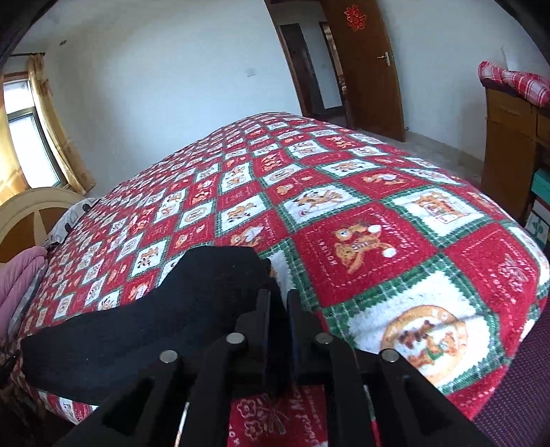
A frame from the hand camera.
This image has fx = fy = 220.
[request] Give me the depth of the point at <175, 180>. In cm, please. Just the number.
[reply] 68.1
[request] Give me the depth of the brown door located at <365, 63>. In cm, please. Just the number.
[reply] 181.2
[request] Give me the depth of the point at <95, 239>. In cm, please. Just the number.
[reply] 59.5
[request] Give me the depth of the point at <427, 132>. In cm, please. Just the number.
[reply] 164.2
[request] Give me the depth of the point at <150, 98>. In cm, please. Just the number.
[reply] 177.4
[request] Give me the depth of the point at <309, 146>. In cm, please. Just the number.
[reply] 54.2
